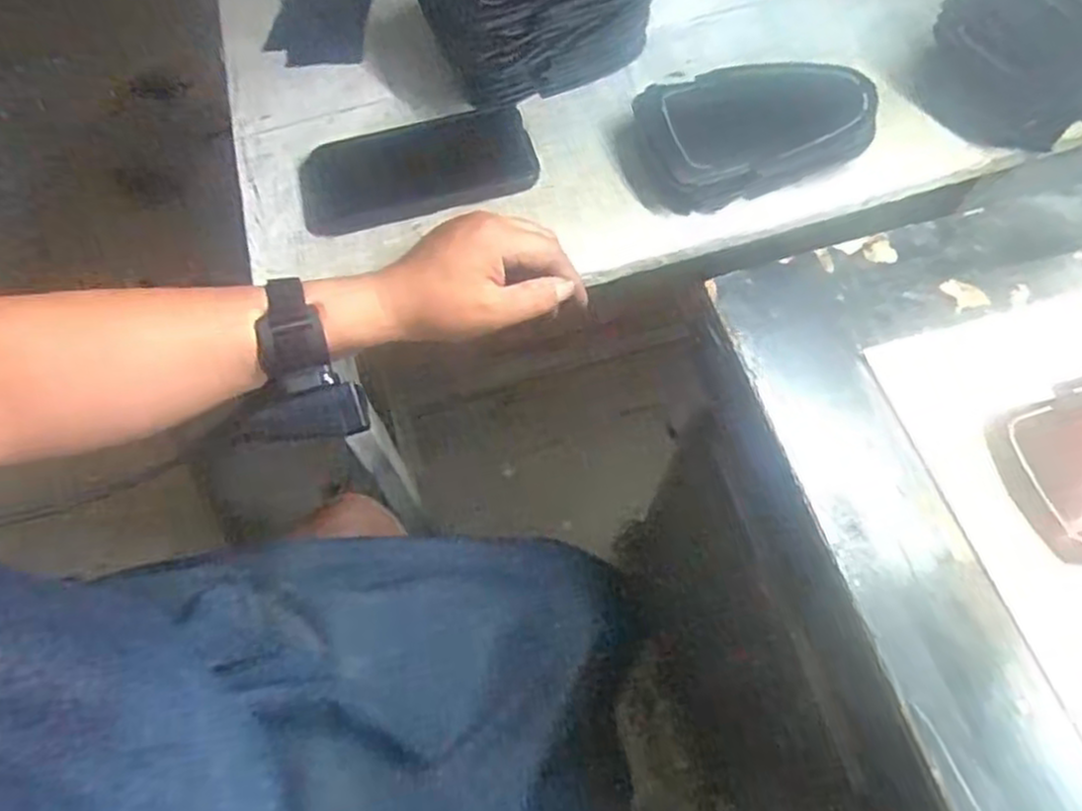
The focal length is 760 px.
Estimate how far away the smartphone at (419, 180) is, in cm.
57.3
